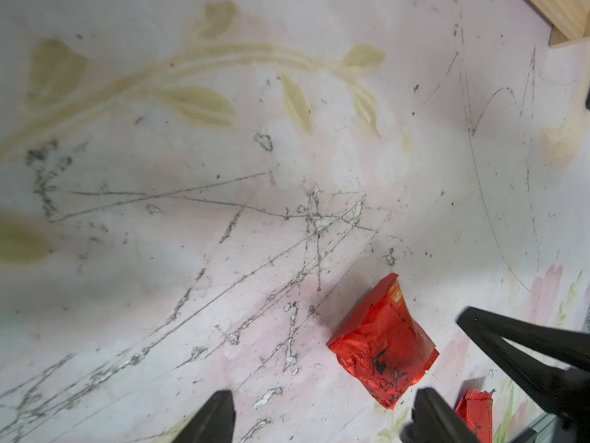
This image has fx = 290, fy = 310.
Hey, is the red tea bag at (382, 346) within 4 cm of your fingertips right now? No
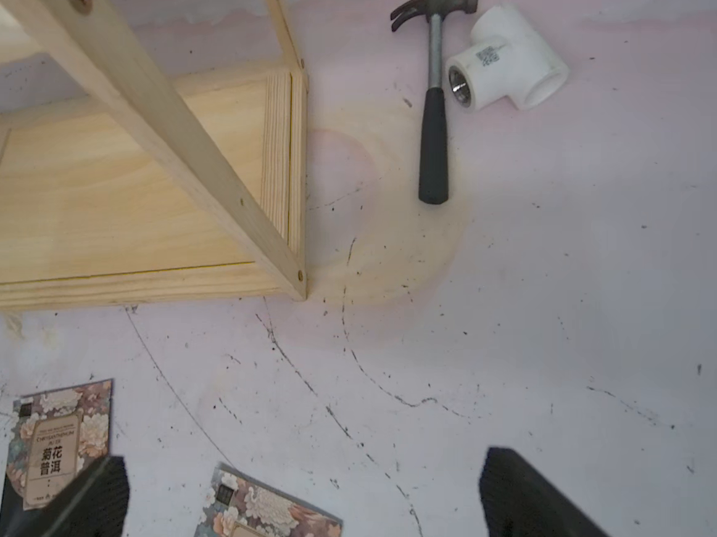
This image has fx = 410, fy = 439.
Hey, is the hammer within 20 cm of your fingertips right now? No
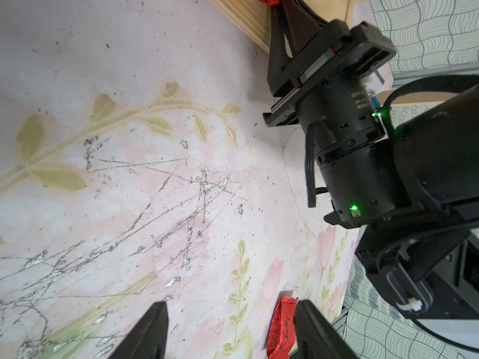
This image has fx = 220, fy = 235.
Hey, is the red tea bag at (280, 342) within 70 cm of your fingertips right now? Yes
